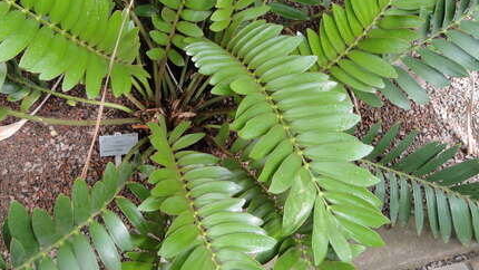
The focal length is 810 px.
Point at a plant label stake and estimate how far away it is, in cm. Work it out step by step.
Pixel: (117, 145)
Edges: (100, 152), (136, 137)
Apparent size = √((136 − 100)² + (152 − 137)²) = 39 px
Real size ≈ 9.5 cm
Depth = focal length × real size ÷ apparent size = 810 × 9.5 ÷ 39 = 197.3 cm
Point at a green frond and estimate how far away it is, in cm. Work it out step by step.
Pixel: (296, 135)
Edges: (236, 35), (368, 244)
Apparent size = √((368 − 236)² + (244 − 35)²) = 247 px
Real size ≈ 47.6 cm
Depth = focal length × real size ÷ apparent size = 810 × 47.6 ÷ 247 = 156.1 cm
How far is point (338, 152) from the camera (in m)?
1.531
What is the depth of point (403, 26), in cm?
174.8
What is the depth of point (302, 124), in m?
1.568
